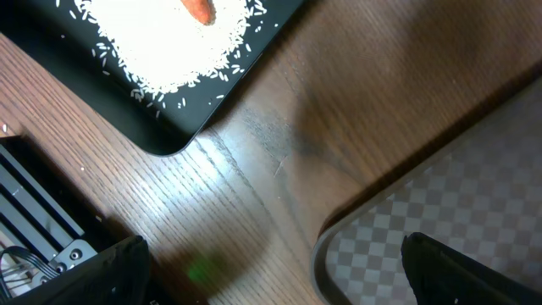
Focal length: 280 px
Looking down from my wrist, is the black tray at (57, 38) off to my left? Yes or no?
Yes
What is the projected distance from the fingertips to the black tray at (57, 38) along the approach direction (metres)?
Approx. 0.166 m
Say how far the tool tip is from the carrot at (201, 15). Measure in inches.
Approx. 6.9 in
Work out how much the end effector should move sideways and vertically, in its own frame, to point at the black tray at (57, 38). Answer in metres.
Left 0.173 m and up 0.059 m
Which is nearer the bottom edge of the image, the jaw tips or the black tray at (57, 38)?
The jaw tips
